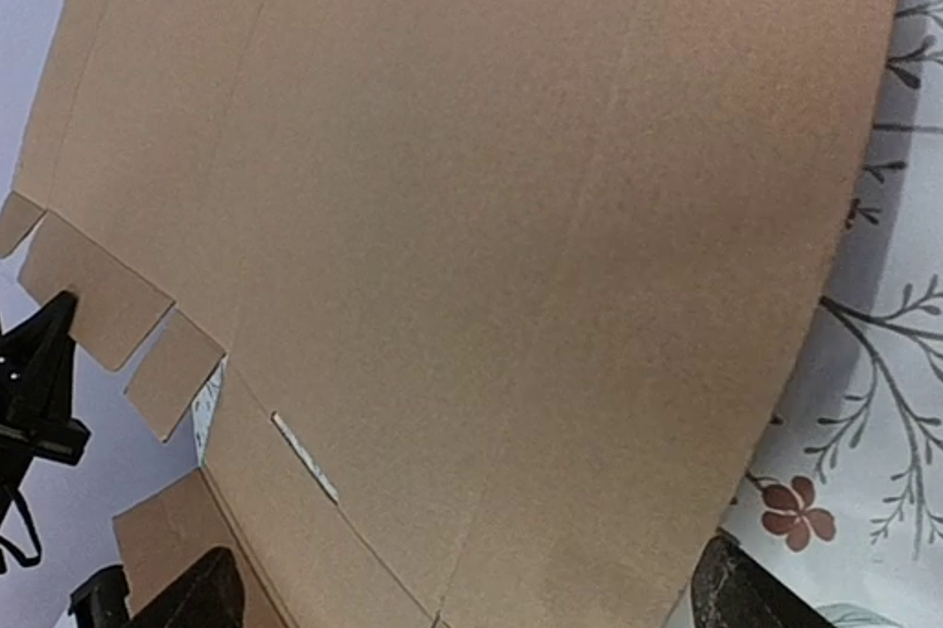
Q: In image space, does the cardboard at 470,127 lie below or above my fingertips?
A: The cardboard at 470,127 appears above the fingertips in the photo.
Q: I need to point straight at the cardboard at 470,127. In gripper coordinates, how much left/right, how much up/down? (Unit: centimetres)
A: Move 0.3 centimetres right and 4.5 centimetres up.
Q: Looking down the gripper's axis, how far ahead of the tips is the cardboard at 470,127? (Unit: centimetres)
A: 11.9 centimetres along the approach axis.
